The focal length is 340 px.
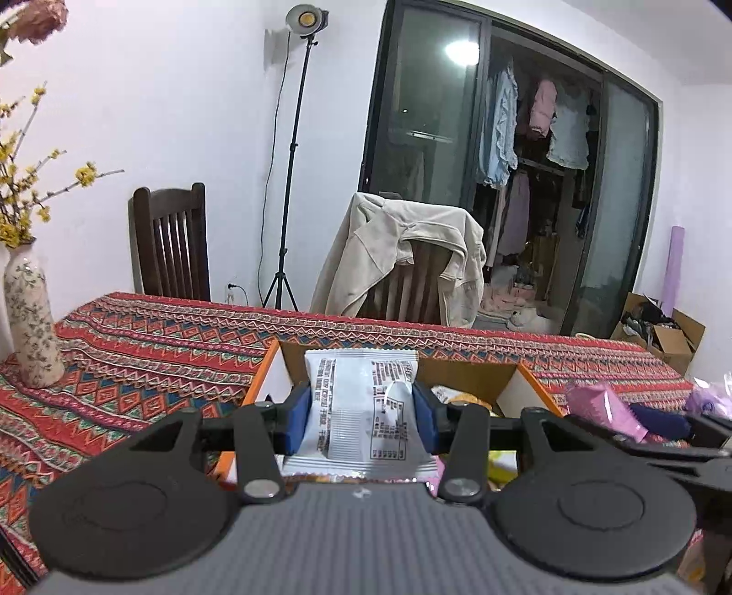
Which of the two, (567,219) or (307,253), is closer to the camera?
(307,253)

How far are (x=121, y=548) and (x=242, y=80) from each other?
5.193 ft

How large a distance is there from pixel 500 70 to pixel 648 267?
199.1cm

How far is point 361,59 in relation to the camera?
1.55 meters

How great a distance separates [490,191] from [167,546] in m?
3.34

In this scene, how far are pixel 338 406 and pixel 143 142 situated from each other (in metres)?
0.86

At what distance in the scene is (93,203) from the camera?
1.693 feet

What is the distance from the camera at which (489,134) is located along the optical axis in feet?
7.39

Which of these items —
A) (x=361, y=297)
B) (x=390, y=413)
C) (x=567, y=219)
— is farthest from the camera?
(x=567, y=219)

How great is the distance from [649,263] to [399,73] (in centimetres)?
241.5

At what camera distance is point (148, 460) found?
59 mm

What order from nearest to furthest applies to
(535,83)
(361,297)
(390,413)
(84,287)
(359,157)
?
(390,413)
(84,287)
(361,297)
(359,157)
(535,83)

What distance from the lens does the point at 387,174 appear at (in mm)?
1932

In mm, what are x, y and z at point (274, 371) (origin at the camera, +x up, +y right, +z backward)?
(-75, -100, -372)

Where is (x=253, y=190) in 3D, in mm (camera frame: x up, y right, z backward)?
(555, -532, -1543)

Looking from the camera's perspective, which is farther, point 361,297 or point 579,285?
point 579,285

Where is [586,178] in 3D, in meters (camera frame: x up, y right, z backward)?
(1.258, 2.229, -2.714)

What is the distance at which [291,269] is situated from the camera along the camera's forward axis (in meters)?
1.85

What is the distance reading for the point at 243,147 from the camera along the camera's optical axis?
4.356ft

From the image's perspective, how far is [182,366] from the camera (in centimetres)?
43.1

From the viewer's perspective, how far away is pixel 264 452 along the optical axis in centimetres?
7.3

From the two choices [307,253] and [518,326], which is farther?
[518,326]
